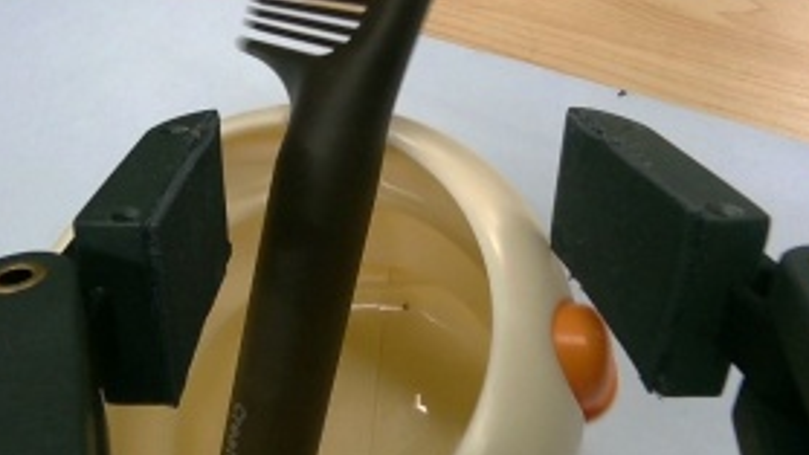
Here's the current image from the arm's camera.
(1) Zoomed in at the bottom of this image and scrolling up, which of the orange knob seen at (581,357) or the cup seen at (488,259) comes into view first?
Solution: The orange knob
(2) If the image is read out row by row starting from the top, is the comb seen at (343,114) reached after the orange knob seen at (581,357)?
Solution: No
(3) Once the picture is rotated 180 degrees, which would have the larger top-origin y pixel value, the comb seen at (343,114) or the cup seen at (488,259)?
Solution: The comb
(4) If you flipped this picture across its horizontal axis, on which side of the orange knob seen at (581,357) would the comb seen at (343,114) be: right or left?
Solution: Left
(5) Using only one horizontal arrow key, which one, right or left, walks a crosshair from the orange knob seen at (581,357) onto the comb seen at (343,114)?
Solution: Left
